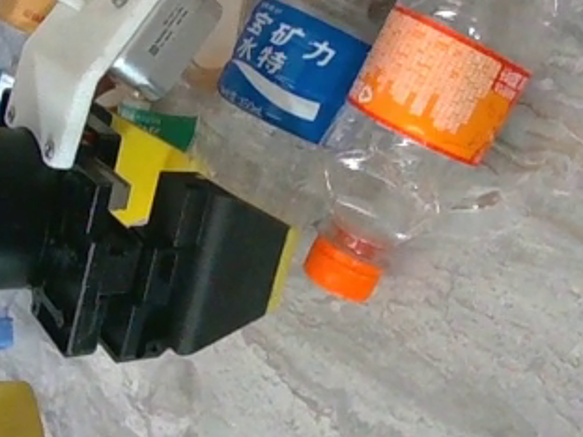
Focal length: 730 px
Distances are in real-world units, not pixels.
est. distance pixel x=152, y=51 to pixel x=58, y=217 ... 63 mm
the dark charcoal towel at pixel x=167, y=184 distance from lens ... No dark charcoal towel visible
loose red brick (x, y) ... Loose red brick not visible
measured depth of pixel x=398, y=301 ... 315 mm
